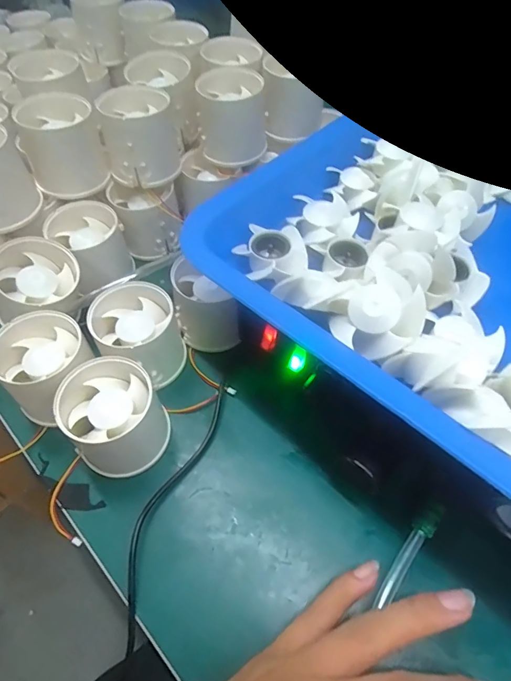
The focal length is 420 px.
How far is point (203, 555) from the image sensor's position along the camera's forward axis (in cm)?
22.8

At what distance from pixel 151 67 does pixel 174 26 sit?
0.062m

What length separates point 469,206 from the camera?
25.3 cm

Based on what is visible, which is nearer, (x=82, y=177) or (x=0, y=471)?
(x=82, y=177)

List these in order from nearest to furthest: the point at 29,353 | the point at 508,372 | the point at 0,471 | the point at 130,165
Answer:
the point at 508,372
the point at 29,353
the point at 130,165
the point at 0,471

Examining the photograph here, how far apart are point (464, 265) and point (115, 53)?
402 mm

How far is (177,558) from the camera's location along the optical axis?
0.226 meters

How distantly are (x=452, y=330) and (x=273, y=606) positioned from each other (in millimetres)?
168

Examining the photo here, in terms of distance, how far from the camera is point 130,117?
0.295 metres

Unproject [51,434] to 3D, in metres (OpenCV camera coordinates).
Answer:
(-0.129, 0.059, 0.265)

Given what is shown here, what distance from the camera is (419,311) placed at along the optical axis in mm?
198

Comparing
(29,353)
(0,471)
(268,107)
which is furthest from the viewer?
(0,471)

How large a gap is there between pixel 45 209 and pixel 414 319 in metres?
0.265

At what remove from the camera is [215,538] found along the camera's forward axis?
0.233m

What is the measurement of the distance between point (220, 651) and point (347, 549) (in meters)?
0.081

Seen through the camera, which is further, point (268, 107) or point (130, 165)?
point (268, 107)

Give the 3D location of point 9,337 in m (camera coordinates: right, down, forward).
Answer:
(-0.147, -0.002, 0.251)

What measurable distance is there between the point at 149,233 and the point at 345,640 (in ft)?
0.940

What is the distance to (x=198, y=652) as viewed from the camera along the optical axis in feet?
0.665

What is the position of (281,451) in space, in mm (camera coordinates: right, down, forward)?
(16, 69, 261)

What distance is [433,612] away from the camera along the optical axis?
0.594 ft

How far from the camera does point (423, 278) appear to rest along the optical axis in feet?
0.716

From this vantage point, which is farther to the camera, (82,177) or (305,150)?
(82,177)
